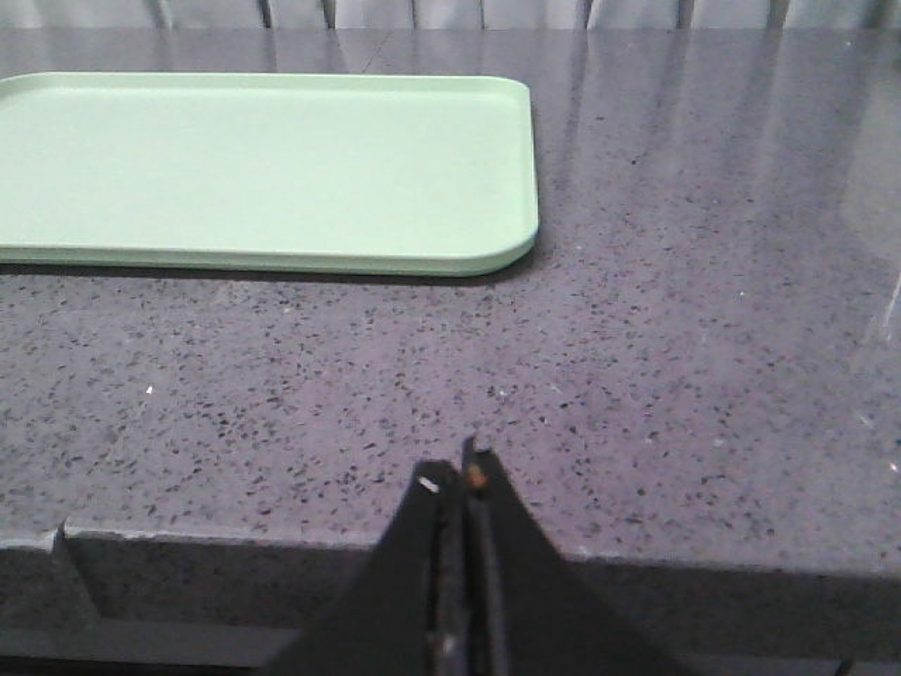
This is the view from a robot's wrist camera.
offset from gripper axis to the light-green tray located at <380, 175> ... left by 4.0 cm, up by 1.4 cm
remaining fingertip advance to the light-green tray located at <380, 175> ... 27.5 cm
